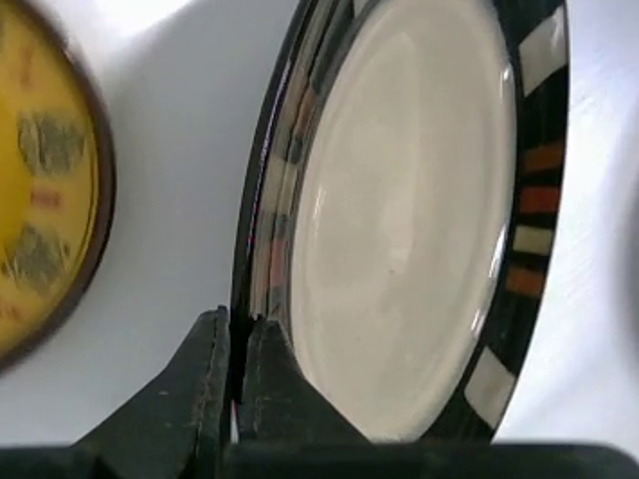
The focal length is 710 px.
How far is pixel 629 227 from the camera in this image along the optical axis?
33.8cm

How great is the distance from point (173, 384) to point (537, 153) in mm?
224

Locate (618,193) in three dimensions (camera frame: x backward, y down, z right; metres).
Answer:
(-0.331, -0.021, 0.137)

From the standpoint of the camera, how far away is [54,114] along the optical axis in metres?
0.231

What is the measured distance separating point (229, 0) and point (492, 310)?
0.523ft

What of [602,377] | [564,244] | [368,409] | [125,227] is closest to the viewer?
[368,409]

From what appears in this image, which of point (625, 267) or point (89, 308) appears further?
point (625, 267)

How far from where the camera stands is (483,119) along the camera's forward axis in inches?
10.29

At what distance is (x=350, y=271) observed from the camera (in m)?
0.208

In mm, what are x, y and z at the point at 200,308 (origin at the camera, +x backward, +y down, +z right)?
(-269, 27, -46)

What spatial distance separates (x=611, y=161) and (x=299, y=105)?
21.9 centimetres

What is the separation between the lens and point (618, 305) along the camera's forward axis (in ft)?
1.129

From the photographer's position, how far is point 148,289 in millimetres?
260

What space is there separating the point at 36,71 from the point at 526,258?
0.202 metres

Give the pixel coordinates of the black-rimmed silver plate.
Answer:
(411,206)

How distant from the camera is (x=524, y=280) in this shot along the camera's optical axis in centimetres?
29.7

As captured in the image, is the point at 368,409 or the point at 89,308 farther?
the point at 89,308

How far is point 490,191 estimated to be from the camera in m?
0.280
